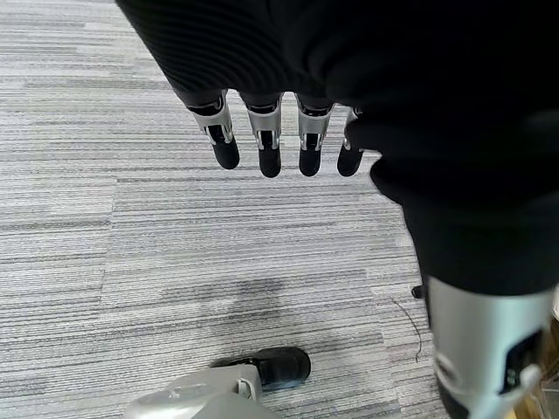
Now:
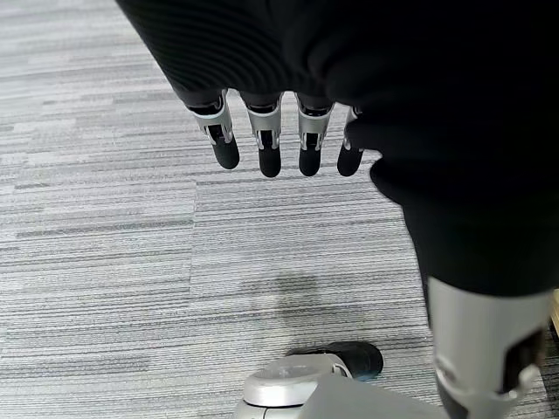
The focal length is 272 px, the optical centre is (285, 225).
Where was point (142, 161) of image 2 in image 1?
[53, 152]
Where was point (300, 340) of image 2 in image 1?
[227, 350]
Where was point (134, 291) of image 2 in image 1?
[32, 302]
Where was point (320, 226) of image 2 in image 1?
[254, 229]
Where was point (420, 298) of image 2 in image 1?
[350, 299]
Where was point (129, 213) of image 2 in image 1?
[32, 211]
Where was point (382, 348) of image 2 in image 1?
[310, 352]
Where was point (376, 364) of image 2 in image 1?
[304, 368]
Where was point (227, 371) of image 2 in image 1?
[142, 389]
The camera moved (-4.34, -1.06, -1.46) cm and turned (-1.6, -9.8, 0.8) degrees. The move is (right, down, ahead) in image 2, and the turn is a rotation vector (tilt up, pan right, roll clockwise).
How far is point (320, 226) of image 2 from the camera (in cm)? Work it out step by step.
Match in image 1: (254, 229)
Lens distortion: small
Without the rotation = (254, 229) rotated by (1.6, 9.8, -0.8) degrees = (301, 221)
Parallax in x = 301 - 320 = -19 px
Pixels from centre = 301 - 285 = 16 px
Depth = (focal length * move right - pixels from centre * move ahead) / parallax = (272 * (-4.34) - 16 * (-1.46)) / (-19) = (-1180.48 - (-23.36)) / (-19) = -1157.12 / (-19) = 60.9 cm
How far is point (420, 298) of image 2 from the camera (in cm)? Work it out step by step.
Match in image 1: (350, 299)
Lens distortion: small
Without the rotation = (350, 299) rotated by (1.6, 9.8, -0.8) degrees = (402, 294)
Parallax in x = 402 - 420 = -18 px
Pixels from centre = 402 - 285 = 117 px
Depth = (focal length * move right - pixels from centre * move ahead) / parallax = (272 * (-4.34) - 117 * (-1.46)) / (-18) = (-1180.48 - (-170.82)) / (-18) = -1009.66 / (-18) = 56.1 cm
